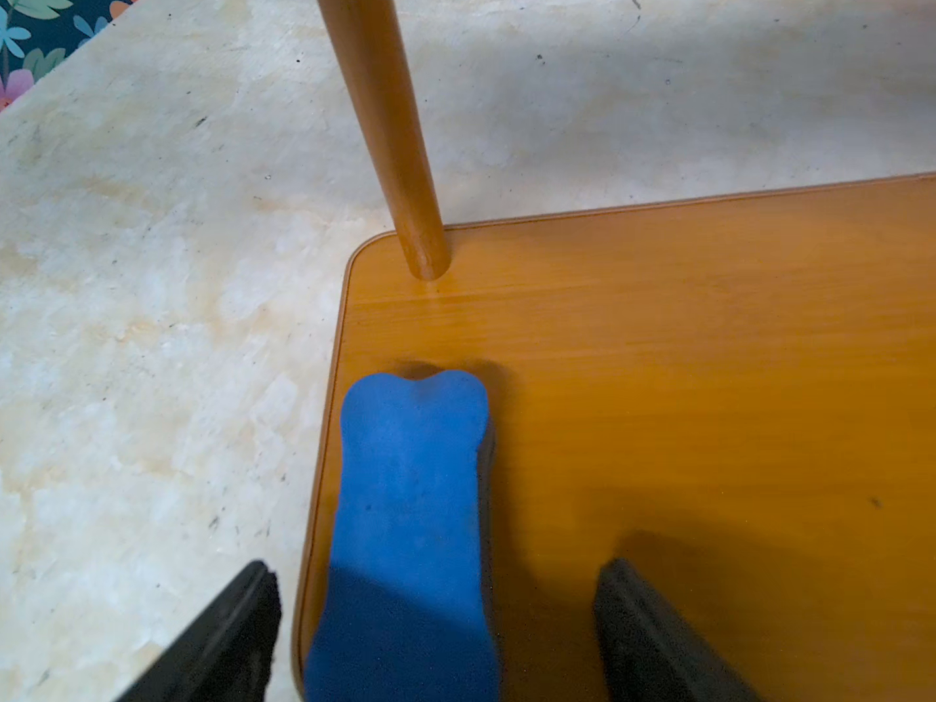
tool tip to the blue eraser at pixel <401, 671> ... 1.6 cm
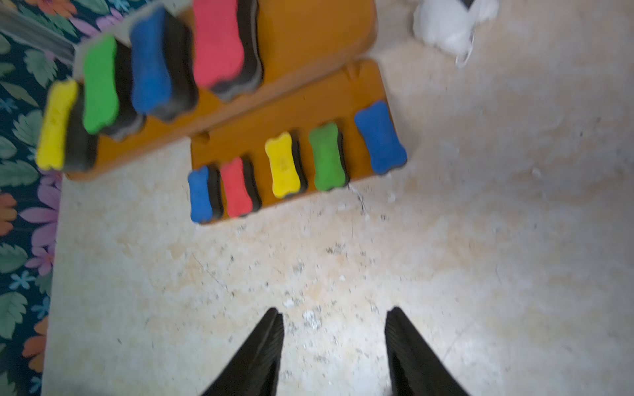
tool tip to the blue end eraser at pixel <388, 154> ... 16.7 cm
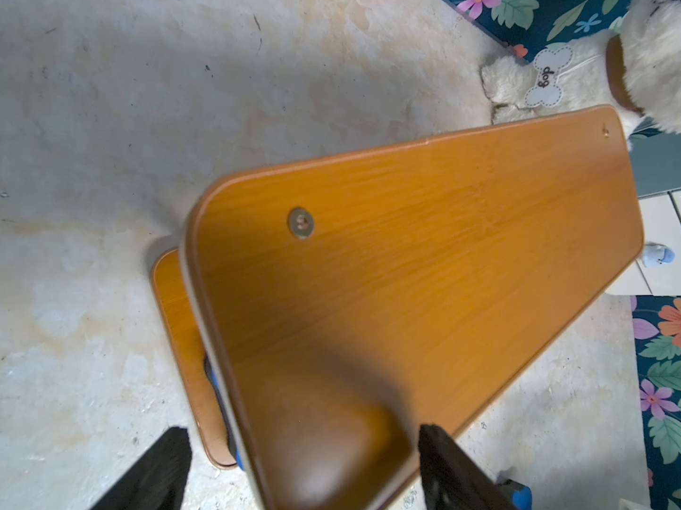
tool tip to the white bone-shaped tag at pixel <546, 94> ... 43.2 cm
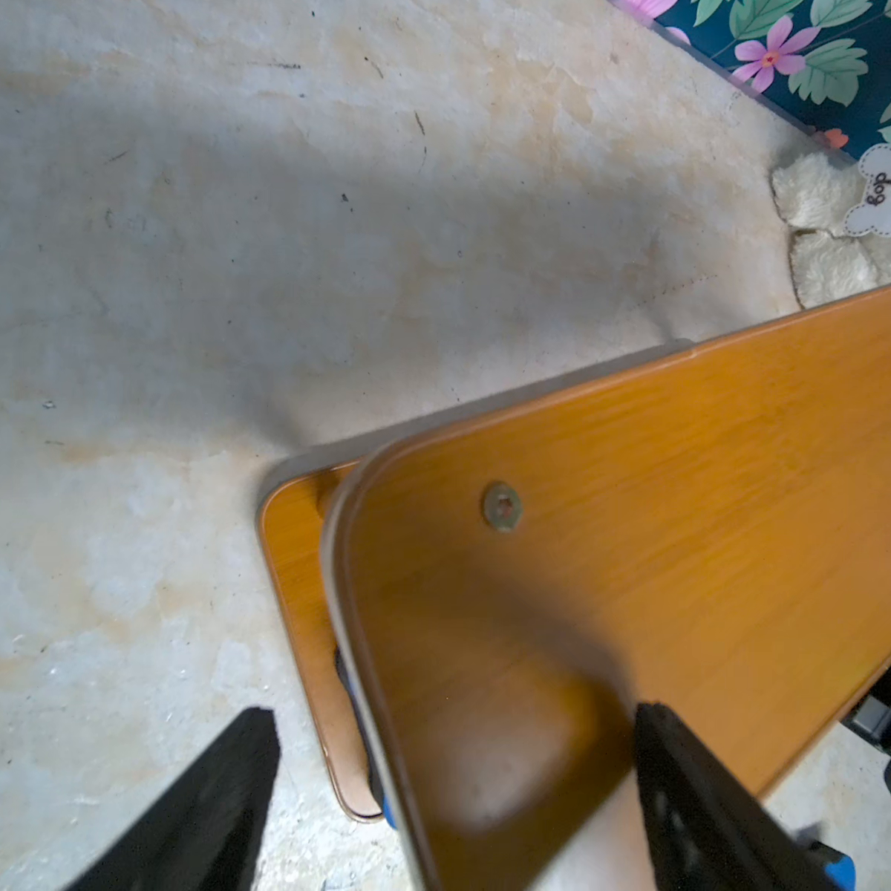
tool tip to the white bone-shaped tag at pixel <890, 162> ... 43.8 cm
